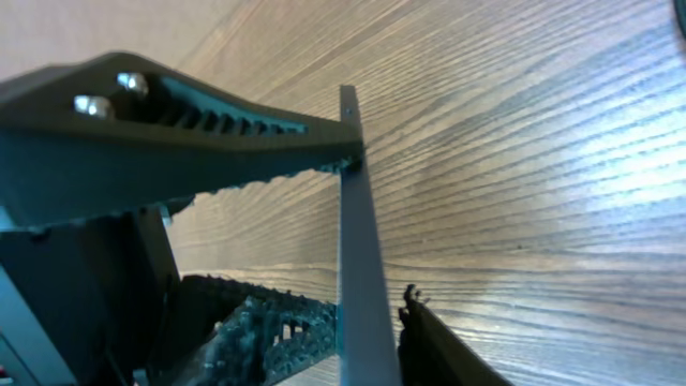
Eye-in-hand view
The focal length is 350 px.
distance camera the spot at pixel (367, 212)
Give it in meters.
Around 0.077 meters
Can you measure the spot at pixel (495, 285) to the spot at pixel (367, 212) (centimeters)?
Around 19.1 centimeters
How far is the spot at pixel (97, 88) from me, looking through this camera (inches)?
Around 3.2 inches
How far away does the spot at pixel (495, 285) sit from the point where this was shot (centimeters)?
Around 23.1 centimeters
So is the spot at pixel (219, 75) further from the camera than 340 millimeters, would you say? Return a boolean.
True
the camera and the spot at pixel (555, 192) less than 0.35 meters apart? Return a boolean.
True
